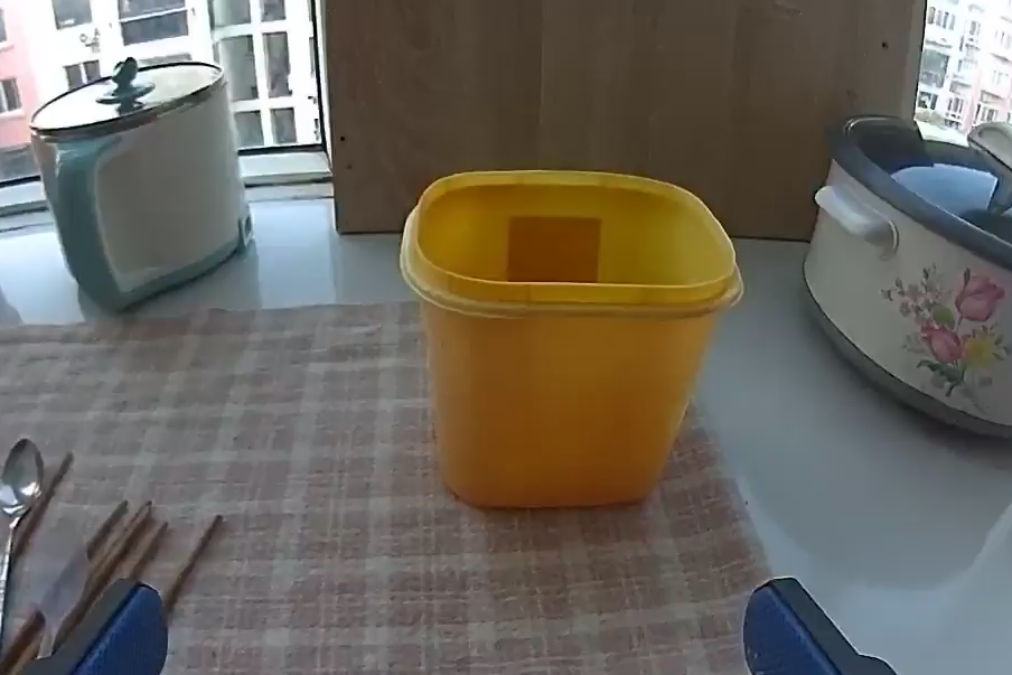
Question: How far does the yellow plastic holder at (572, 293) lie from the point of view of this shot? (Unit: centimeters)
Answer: 25.5 centimeters

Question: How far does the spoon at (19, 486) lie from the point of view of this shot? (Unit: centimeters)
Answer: 34.8 centimeters

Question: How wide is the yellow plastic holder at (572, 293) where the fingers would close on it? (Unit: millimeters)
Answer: 119 millimeters

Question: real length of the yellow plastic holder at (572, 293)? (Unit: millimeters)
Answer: 171 millimeters

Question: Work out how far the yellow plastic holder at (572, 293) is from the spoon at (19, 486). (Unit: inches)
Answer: 13.0 inches

